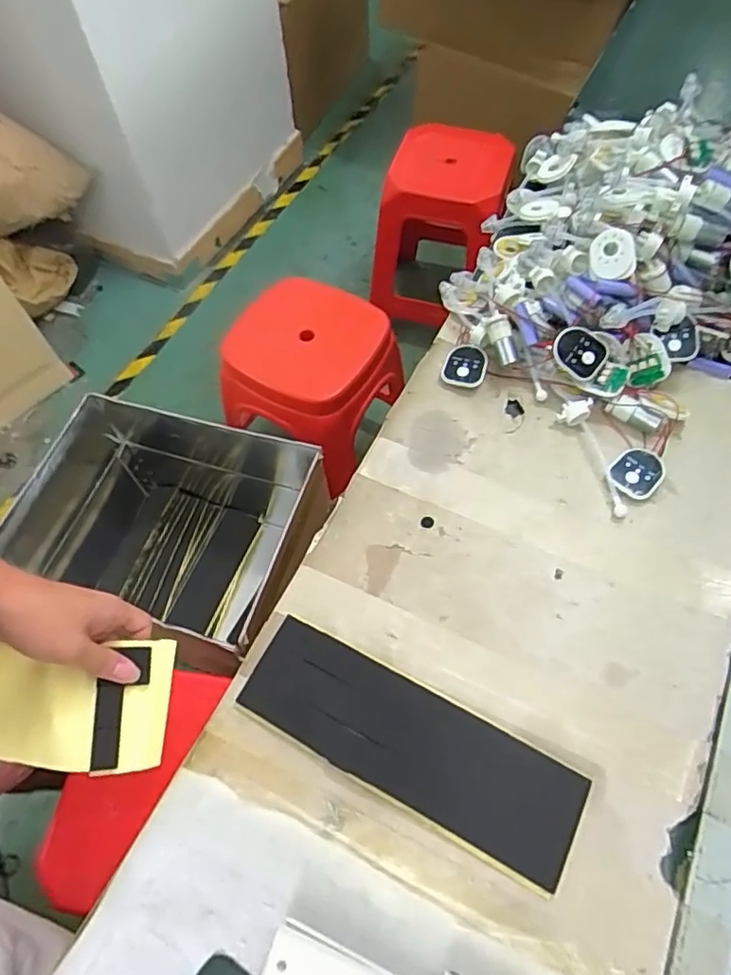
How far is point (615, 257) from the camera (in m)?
0.666
